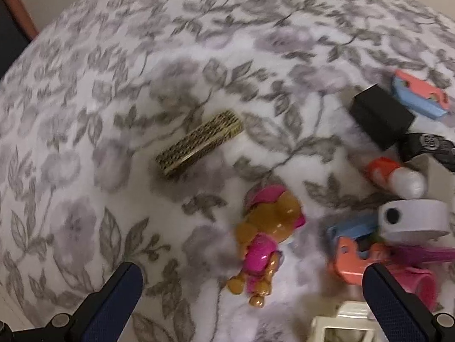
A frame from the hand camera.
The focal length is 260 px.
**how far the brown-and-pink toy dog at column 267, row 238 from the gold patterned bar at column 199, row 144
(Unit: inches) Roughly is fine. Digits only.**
4

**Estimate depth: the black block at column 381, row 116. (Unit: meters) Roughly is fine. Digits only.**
0.20

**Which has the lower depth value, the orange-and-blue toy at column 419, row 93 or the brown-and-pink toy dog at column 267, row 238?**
brown-and-pink toy dog

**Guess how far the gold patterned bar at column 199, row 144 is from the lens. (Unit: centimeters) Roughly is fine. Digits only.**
21

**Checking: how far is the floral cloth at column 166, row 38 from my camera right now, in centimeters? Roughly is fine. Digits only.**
30

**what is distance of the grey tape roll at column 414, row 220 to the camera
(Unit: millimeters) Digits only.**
134

